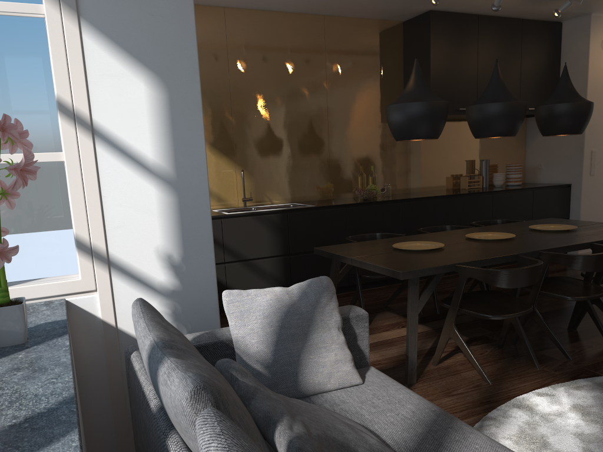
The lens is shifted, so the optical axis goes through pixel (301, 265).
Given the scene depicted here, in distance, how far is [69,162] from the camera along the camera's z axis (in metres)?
2.03

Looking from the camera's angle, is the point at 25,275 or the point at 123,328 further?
the point at 25,275

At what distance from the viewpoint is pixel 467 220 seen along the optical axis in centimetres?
573

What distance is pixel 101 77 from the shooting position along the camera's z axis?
2.03m

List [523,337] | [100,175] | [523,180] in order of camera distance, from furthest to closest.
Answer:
[523,180], [523,337], [100,175]

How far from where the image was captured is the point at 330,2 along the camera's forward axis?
16.3 ft

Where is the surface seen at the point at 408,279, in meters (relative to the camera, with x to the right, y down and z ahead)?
(0.63, 0.08, 3.04)

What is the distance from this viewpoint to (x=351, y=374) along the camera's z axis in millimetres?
2011

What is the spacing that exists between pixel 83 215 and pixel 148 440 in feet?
3.29

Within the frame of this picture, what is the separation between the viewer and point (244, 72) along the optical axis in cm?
513

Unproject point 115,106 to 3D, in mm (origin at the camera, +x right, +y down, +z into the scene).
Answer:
(-742, -630, 2072)

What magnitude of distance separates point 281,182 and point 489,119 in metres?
2.41

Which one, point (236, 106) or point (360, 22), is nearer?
point (236, 106)

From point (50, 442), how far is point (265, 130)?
466 cm

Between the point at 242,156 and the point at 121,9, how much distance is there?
10.6 ft

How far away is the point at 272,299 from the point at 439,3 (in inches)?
176

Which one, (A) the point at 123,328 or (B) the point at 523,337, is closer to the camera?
(A) the point at 123,328

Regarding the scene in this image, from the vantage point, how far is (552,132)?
397cm

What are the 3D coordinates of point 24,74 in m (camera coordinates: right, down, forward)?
(-9.78, -6.74, 18.39)

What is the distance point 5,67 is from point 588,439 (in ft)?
69.5

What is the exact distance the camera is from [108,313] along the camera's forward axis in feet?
7.13

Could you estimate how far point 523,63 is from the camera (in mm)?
6019

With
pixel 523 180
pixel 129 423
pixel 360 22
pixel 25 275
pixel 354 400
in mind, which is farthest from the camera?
pixel 25 275
